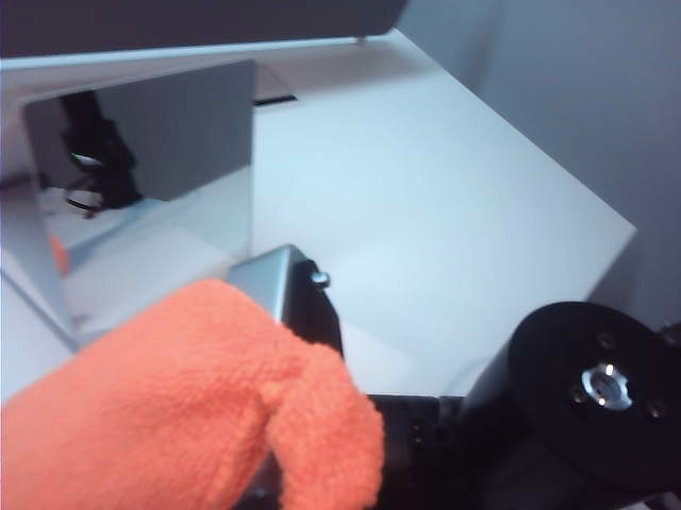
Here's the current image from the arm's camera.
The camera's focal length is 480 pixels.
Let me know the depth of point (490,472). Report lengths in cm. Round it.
18
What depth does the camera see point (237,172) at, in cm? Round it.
47
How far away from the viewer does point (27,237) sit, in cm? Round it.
46
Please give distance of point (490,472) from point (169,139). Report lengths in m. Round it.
0.33
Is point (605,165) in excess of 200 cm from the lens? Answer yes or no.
No.
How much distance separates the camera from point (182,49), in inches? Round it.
30
